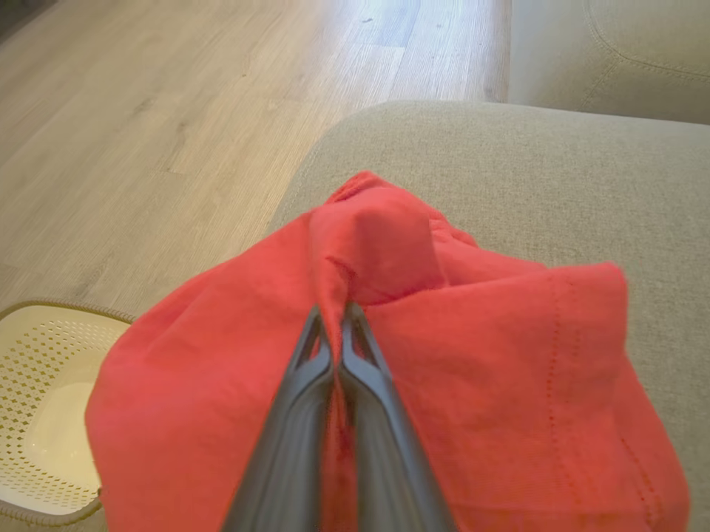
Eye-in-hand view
**Question:** How far does the camera sit from the spot at (260,46)?
**Answer:** 1001mm

**Question:** From this vantage point, how far off is the wooden floor at (120,147)?
**Answer:** 824mm

**Question:** So how far is the spot at (192,386) from the wooden floor at (120,147)?
**Answer:** 934mm

**Question:** Q: distance between the spot at (159,104) and the spot at (260,46)?
**Answer:** 337mm

